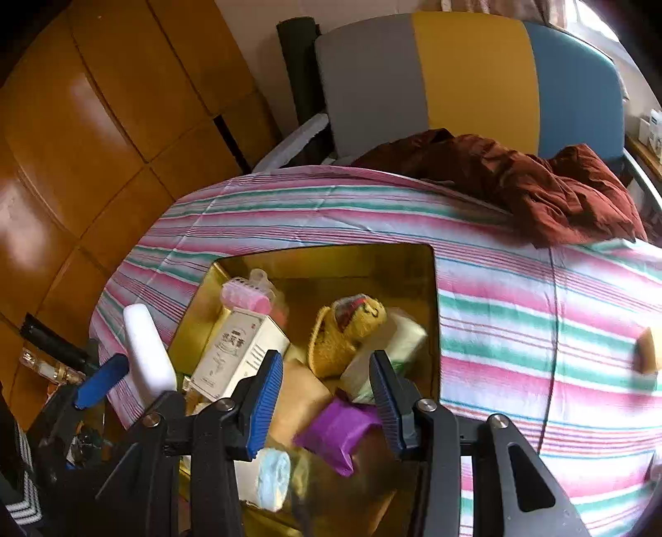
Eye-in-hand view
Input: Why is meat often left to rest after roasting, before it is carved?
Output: Resting helps the meat hold on to its juices when it is cut.
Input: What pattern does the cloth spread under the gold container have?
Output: Stripes
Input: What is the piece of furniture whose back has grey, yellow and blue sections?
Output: A chair
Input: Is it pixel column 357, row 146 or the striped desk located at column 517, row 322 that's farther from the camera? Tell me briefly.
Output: The farther one is pixel column 357, row 146.
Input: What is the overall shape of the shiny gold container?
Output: Rectangular with rounded corners
